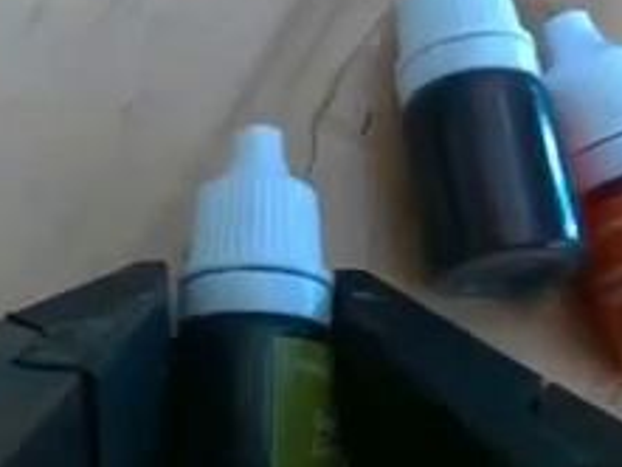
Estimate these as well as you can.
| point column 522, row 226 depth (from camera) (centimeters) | 10 |
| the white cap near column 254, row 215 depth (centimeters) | 10 |
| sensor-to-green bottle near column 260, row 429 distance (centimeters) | 9 |
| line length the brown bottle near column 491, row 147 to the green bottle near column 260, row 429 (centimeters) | 4 |
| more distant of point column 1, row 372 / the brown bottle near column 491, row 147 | brown bottle near column 491, row 147 |
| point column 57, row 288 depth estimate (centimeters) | 10 |
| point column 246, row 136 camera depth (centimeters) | 11 |
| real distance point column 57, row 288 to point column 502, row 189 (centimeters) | 5 |
